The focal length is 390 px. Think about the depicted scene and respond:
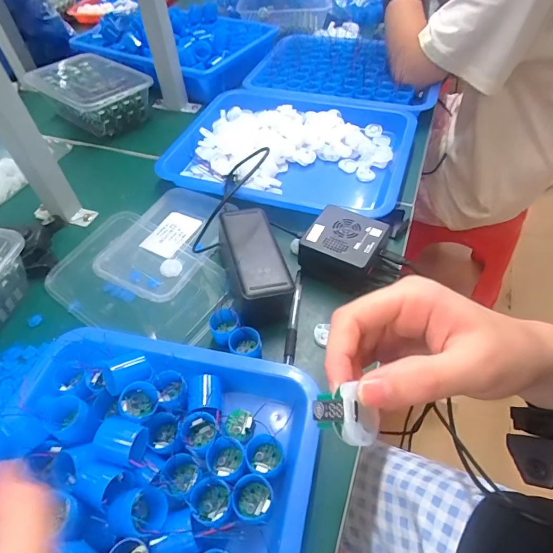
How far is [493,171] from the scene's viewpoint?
77.6 centimetres

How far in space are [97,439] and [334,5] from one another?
96.8 centimetres

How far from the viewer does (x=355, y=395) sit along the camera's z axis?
166 mm

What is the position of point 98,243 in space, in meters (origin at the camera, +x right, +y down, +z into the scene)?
(-0.221, -0.041, 0.479)

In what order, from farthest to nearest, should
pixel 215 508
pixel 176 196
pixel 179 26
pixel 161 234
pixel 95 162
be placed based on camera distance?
pixel 179 26 > pixel 95 162 > pixel 176 196 > pixel 161 234 > pixel 215 508

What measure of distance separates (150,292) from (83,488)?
20.8 cm

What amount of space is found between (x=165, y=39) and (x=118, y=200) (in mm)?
281

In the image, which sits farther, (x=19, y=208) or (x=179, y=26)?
(x=179, y=26)

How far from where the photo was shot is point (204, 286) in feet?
1.394

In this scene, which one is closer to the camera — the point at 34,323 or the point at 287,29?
the point at 34,323

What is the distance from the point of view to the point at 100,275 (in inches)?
17.68

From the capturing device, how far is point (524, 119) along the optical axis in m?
0.714

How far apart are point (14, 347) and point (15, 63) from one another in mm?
625

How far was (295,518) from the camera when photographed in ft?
0.907

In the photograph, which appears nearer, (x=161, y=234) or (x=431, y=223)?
(x=161, y=234)

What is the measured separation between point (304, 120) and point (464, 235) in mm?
578

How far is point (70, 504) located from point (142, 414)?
7.4cm

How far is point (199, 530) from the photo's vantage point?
0.889 feet

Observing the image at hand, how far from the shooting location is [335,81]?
2.209 feet

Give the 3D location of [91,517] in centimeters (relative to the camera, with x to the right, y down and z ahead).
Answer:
(-13.1, 17.1, 27.3)

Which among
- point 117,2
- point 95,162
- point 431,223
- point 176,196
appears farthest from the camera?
point 117,2

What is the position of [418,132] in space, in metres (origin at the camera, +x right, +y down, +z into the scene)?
(0.242, -0.244, 0.659)

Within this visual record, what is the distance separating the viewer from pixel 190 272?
0.442 meters
